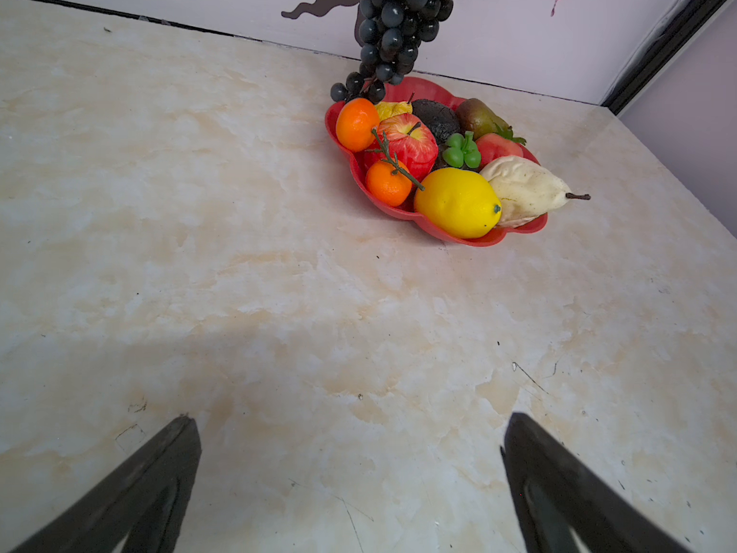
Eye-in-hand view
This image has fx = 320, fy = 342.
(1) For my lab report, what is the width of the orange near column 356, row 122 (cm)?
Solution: 3.2 cm
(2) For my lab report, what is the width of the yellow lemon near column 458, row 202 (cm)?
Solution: 7.2 cm
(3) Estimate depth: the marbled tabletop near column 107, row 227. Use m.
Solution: 0.252 m
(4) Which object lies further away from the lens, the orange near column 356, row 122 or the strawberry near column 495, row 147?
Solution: the strawberry
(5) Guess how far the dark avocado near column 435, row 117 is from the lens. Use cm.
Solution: 37.4 cm
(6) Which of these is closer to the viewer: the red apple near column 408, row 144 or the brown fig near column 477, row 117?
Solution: the red apple
